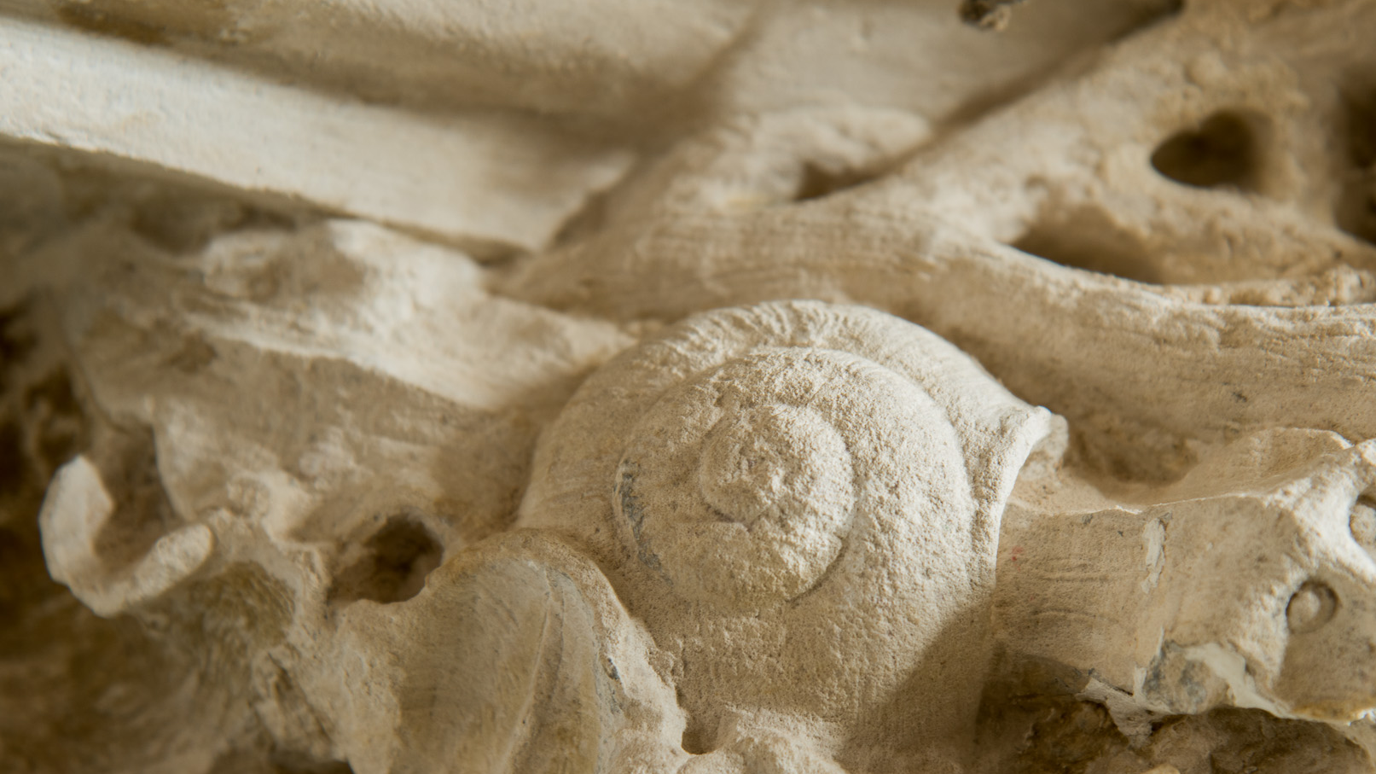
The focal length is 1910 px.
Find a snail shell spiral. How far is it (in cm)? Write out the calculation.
Location: (797, 511)
Opposite edges: (571, 398), (986, 603)
Apparent size = √((986 − 571)² + (603 − 398)²) = 463 px
Actual size ≈ 3.2 cm
Distance from the camera = focal length × actual size / apparent size = 1910 × 3.2 / 463 = 13.2 cm
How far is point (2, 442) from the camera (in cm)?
16.6
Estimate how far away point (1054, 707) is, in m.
0.137
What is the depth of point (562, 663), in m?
0.136
